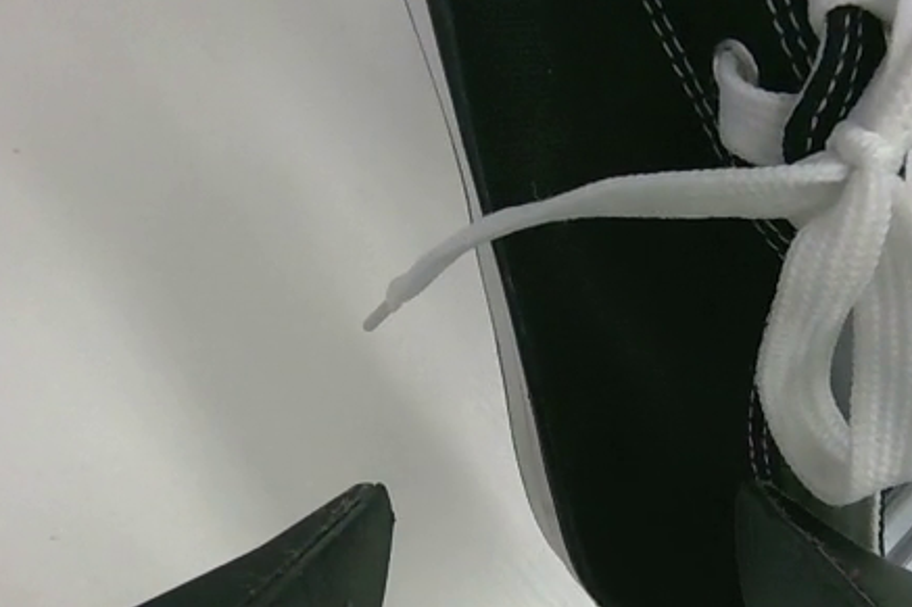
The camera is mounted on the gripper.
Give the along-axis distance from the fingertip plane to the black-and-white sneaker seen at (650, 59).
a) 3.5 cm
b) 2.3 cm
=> a
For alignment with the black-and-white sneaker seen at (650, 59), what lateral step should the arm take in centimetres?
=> 1.3 cm right
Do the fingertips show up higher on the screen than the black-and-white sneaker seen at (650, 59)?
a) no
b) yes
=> a
